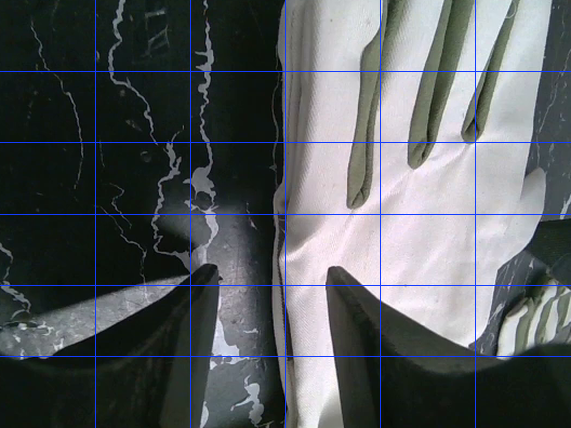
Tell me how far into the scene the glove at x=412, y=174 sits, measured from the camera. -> Around 17.9cm.
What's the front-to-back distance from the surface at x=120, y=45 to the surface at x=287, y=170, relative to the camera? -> 3.3cm, approximately.
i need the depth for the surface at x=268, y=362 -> Roughly 19.4cm.
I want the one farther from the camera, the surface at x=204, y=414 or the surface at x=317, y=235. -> My answer is the surface at x=204, y=414.
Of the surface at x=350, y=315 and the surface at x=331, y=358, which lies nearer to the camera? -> The nearer one is the surface at x=350, y=315.
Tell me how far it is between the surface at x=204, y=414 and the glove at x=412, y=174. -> About 13.6cm apart.
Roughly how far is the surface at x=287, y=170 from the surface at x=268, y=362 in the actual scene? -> Around 9.7cm, point to point.
